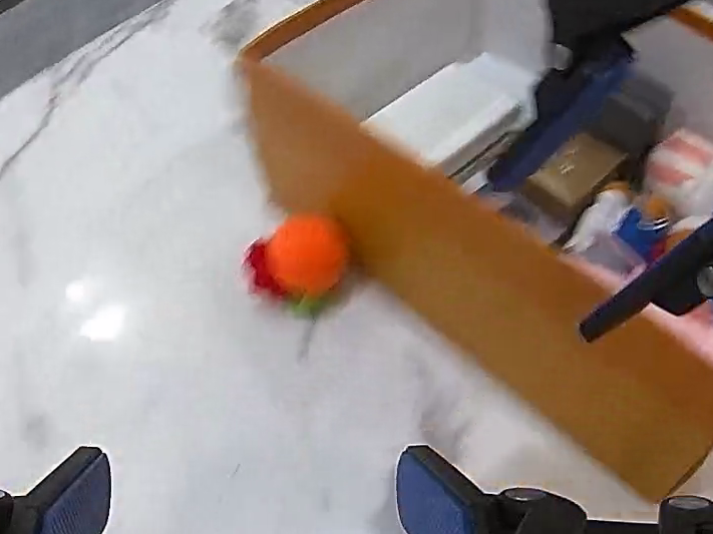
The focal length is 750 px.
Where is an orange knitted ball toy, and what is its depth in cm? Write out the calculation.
Pixel: (310, 244)
Opposite edges: (307, 214), (307, 297)
Apparent size = 297 − 214 = 83 px
Actual size ≈ 4.3 cm
Depth = focal length × actual size ÷ apparent size = 750 × 4.3 ÷ 83 = 38.9 cm
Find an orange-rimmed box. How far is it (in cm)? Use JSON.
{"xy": [639, 399], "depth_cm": 27.5}
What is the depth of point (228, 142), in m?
0.496
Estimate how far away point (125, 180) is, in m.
0.489
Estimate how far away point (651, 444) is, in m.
0.285
